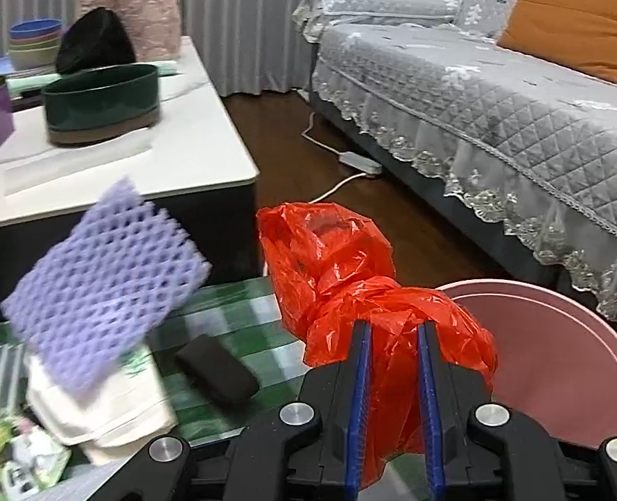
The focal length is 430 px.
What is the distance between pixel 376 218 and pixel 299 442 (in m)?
1.037

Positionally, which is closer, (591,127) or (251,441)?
(251,441)

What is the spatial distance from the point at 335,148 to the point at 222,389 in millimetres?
1337

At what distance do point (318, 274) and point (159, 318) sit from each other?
0.465 feet

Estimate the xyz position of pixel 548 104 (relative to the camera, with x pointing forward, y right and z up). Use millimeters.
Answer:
(611, 399, 250)

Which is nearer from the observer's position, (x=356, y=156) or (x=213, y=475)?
(x=213, y=475)

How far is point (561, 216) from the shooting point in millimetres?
621

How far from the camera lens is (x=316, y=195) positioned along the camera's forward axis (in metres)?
1.199

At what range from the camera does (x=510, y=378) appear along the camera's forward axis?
0.467 m

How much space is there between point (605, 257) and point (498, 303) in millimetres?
281

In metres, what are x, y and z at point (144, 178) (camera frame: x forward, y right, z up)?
(0.326, -0.135, 0.055)

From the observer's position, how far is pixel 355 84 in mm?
1285

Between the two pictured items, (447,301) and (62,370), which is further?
(62,370)

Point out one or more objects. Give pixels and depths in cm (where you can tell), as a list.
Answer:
- purple foam net [105, 274]
- crumpled orange-red plastic bag [348, 280]: 17.0 cm
- white coffee table [122, 168]
- black block [216, 371]: 24.7 cm
- grey sofa [570, 121]: 56.9 cm
- pink bin [563, 364]: 40.7 cm

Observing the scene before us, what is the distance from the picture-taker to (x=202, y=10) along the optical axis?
71.21 inches

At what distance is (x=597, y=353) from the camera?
0.362 meters

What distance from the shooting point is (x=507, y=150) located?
715 millimetres

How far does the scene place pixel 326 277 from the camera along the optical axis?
17.5cm
